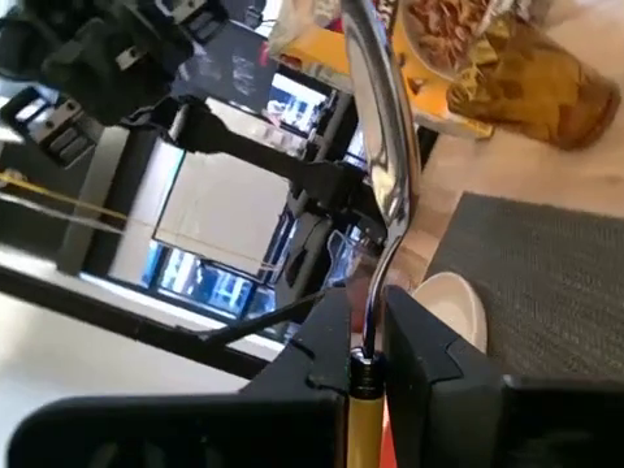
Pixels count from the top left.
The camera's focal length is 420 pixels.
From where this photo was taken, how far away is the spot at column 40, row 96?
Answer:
roughly 32.0cm
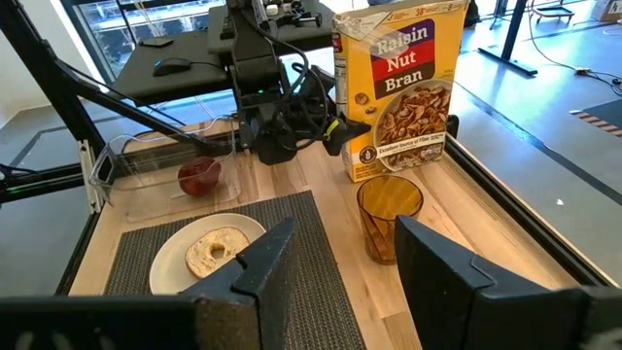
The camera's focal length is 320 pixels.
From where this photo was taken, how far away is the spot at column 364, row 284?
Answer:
roughly 46.0cm
